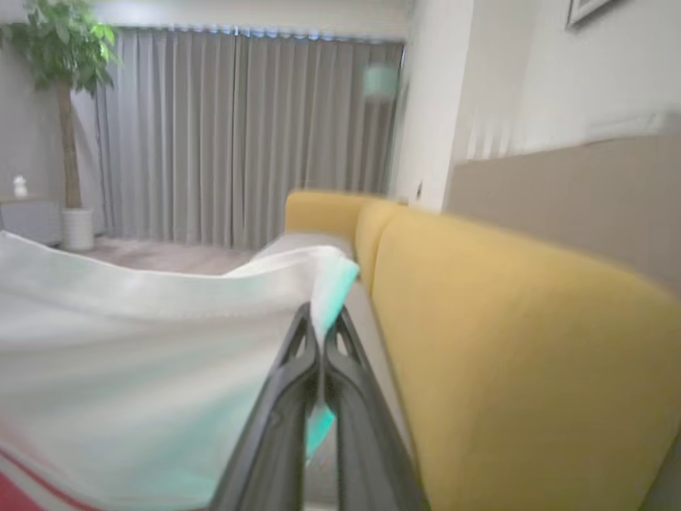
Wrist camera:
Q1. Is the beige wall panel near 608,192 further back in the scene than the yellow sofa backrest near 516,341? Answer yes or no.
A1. Yes.

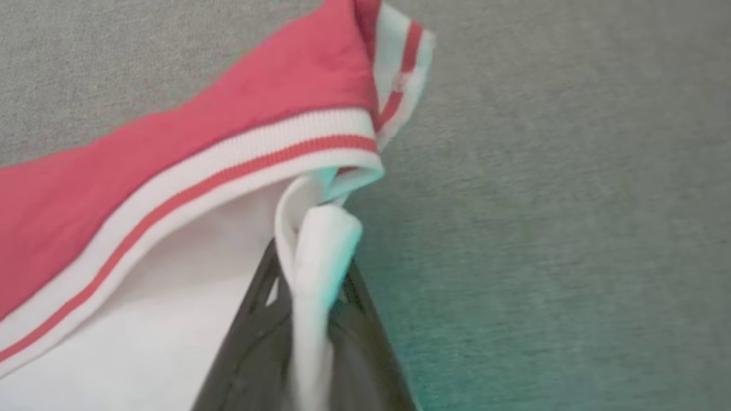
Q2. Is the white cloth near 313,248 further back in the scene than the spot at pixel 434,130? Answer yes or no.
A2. No.

